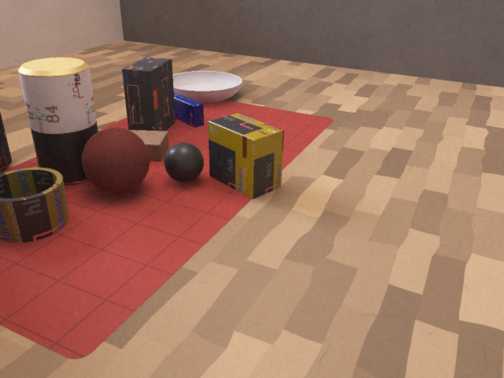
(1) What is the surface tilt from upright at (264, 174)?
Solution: About 0 degrees
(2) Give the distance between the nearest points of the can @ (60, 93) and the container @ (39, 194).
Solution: About 39 mm
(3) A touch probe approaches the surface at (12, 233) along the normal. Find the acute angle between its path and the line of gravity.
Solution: About 89 degrees
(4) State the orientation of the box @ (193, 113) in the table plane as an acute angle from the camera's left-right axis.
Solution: About 49 degrees
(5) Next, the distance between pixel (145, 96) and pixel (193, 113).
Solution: About 82 mm
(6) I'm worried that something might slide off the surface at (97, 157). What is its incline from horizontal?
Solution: About 63 degrees
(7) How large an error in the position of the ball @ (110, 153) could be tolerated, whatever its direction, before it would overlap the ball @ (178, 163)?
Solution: About 16 mm
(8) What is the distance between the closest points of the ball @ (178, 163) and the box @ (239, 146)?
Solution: About 7 mm
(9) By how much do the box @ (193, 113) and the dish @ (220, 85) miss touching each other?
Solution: About 32 mm
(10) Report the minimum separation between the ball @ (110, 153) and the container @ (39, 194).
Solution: About 28 mm
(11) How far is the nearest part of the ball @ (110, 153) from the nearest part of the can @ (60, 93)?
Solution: About 5 mm
